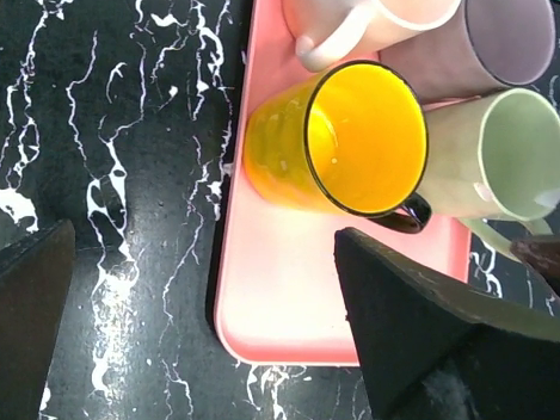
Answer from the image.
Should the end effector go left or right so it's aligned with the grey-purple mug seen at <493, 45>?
Right.
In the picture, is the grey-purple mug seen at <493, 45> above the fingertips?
Yes.
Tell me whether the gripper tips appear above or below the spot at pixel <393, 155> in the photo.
Below.
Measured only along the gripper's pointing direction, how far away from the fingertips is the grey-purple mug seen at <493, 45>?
0.180 m.
